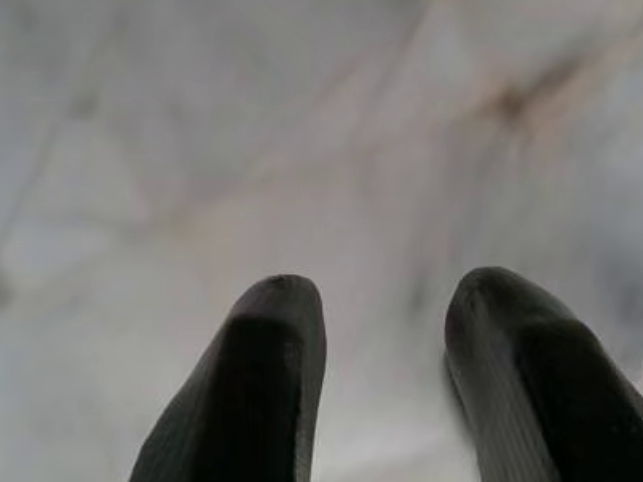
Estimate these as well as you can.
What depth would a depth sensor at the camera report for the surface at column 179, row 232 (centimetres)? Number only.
78.5
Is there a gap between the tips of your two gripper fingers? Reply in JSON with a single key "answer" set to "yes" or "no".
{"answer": "yes"}
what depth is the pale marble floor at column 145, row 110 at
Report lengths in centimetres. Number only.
80.7
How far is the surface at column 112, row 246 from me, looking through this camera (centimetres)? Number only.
80.1
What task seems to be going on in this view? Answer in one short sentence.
No clear task is visible; your empty gripper is just pointed at a bare, pale surface.
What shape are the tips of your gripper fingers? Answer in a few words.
Rounded and tapered
